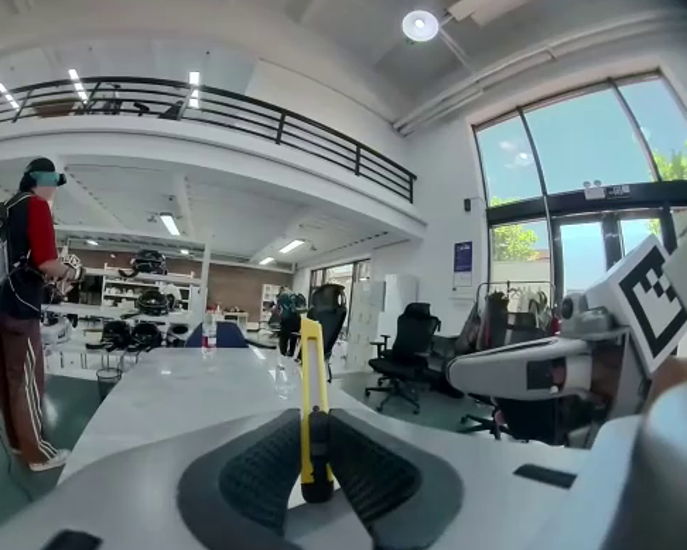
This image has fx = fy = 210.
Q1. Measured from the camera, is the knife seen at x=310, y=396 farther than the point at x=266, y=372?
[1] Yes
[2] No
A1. 2

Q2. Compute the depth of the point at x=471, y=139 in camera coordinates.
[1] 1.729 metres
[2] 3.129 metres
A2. 2

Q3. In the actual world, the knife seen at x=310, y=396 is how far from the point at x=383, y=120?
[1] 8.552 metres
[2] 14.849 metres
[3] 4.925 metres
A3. 3

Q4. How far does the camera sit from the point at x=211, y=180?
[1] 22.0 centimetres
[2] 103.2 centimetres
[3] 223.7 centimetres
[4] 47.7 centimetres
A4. 3

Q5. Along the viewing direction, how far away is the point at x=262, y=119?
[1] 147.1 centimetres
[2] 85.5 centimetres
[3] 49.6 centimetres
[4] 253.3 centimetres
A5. 4

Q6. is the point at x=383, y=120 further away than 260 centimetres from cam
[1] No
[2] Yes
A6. 2

